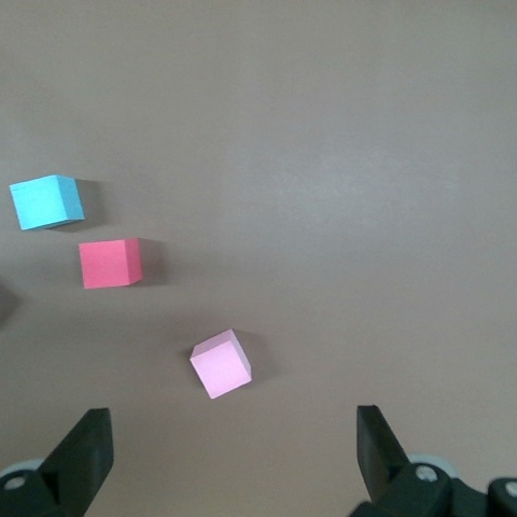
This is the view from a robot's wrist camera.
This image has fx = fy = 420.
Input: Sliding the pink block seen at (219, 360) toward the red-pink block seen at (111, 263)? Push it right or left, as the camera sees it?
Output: left
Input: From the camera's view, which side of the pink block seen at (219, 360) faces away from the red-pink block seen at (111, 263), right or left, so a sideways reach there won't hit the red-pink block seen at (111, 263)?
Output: right
